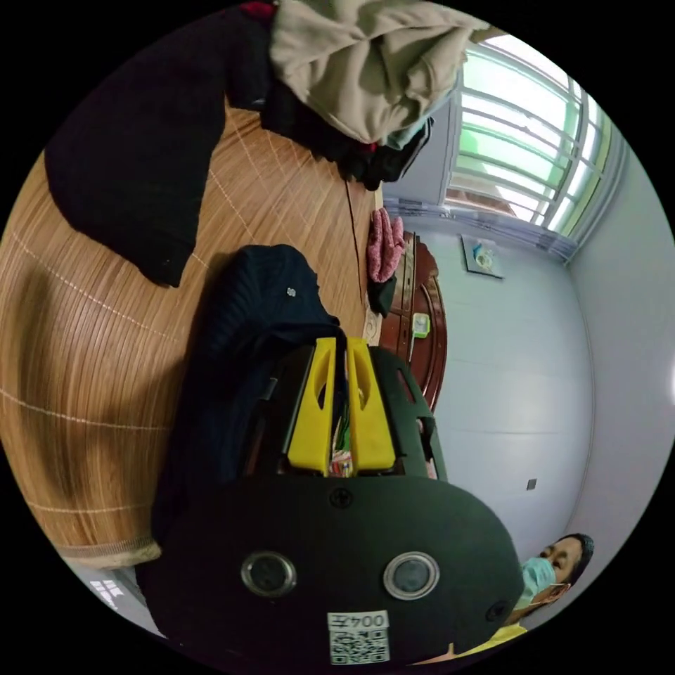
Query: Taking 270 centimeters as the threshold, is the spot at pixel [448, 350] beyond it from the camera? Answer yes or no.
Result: No.
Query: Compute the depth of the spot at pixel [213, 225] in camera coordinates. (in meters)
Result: 0.124 meters.
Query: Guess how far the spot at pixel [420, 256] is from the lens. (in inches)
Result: 65.0 inches.
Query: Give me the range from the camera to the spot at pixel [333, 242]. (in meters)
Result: 0.419 meters.
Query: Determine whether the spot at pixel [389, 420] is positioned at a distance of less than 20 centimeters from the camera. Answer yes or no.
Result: Yes.
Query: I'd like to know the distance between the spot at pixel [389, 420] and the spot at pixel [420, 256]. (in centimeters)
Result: 193.3 centimeters.
